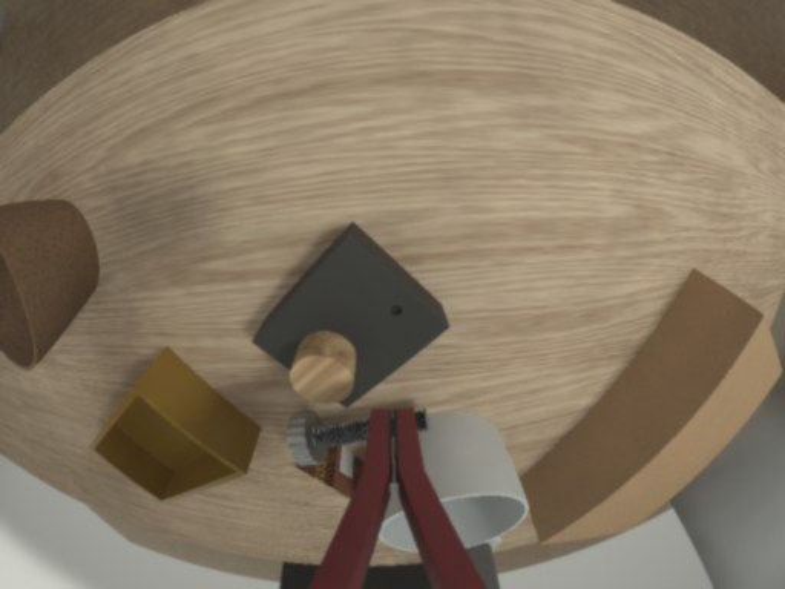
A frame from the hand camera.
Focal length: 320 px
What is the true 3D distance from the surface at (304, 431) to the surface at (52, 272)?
about 18.4 centimetres
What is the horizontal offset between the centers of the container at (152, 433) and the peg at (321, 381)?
about 19.2 centimetres
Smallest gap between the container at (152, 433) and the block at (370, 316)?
about 8.0 centimetres
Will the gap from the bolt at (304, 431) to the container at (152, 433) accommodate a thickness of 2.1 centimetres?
yep
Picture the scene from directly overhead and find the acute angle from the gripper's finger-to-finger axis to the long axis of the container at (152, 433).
about 36 deg
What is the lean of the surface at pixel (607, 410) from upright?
about 0 deg
